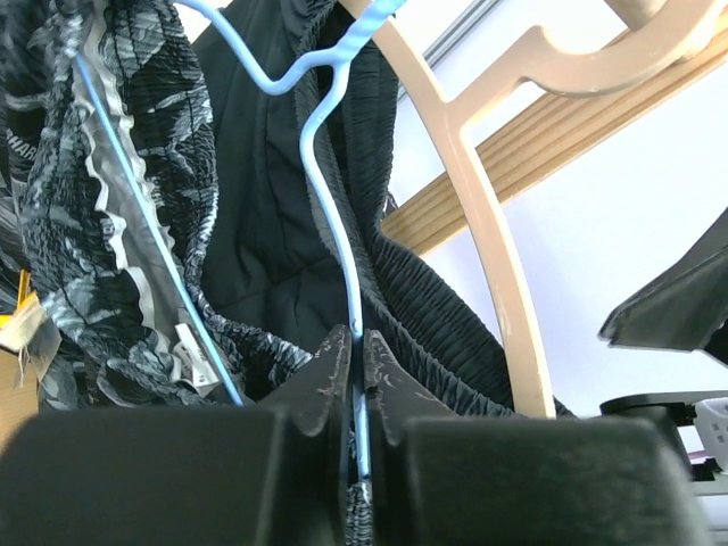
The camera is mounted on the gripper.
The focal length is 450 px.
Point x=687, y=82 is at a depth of 24.3 centimeters.
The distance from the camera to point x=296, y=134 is 28.7 centimeters.
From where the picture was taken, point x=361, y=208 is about 25.8 centimeters away.
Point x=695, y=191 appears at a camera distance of 67.5 centimeters.
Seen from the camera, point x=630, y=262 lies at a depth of 74.8 centimeters.
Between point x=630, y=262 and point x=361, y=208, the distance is 66.7 centimeters.
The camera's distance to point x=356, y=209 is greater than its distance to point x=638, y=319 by 9.6 centimeters.
